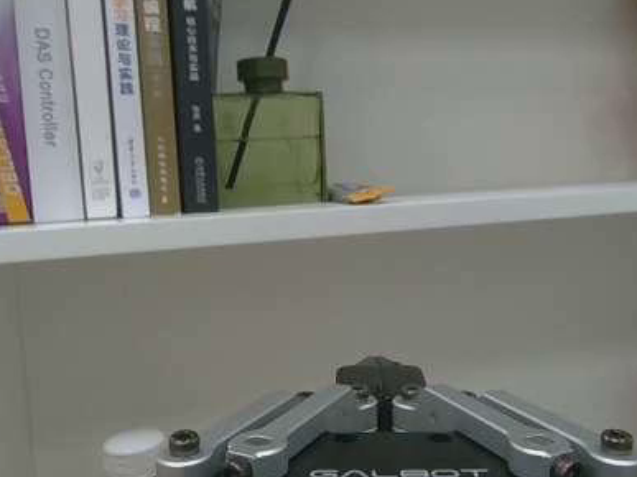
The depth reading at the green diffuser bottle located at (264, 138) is 51.5 centimetres.
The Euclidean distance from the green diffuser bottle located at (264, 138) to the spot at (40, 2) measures 18.2 centimetres.
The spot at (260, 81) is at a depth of 51.3 centimetres.
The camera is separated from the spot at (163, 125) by 43.2 centimetres.
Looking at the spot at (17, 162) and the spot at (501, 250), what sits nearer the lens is the spot at (17, 162).
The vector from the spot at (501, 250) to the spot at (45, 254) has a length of 50.4 centimetres.
